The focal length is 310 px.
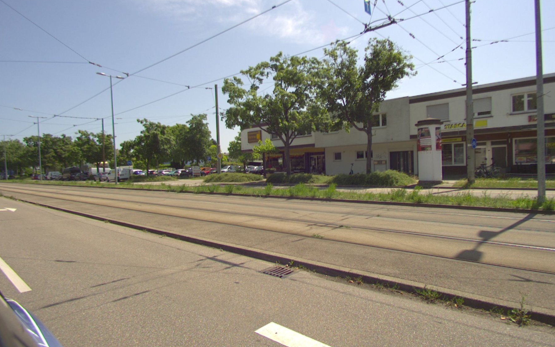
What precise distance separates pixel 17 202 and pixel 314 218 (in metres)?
19.6

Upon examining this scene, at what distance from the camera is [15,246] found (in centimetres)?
670

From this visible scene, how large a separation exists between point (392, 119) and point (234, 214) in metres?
22.2

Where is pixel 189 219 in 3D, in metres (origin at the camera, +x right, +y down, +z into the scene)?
(-2.68, 1.36, 9.50)

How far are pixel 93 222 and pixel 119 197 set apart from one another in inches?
375

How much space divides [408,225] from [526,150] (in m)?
27.5

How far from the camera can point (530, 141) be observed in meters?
26.8

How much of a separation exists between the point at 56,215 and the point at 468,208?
14.4m

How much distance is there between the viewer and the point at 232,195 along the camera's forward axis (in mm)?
16236

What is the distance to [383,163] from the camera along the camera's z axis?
30392 mm

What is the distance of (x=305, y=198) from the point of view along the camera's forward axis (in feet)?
42.9

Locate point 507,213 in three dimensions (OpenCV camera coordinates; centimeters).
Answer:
(630, 105, 844)

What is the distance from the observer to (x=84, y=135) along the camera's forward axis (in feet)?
196

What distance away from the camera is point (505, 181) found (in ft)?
57.9

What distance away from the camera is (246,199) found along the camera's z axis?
47.9ft

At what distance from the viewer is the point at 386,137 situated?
28.3 metres

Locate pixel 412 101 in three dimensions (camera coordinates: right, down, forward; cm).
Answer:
(1172, -606, 2675)

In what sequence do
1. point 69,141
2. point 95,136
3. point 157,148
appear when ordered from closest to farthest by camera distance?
point 157,148 → point 95,136 → point 69,141

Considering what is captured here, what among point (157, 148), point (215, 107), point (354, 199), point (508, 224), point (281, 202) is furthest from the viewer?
point (157, 148)

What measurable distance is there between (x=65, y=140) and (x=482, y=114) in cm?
8134

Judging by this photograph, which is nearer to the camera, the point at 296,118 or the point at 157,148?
the point at 296,118

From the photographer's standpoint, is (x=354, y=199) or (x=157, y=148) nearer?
(x=354, y=199)

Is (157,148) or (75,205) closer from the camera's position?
(75,205)
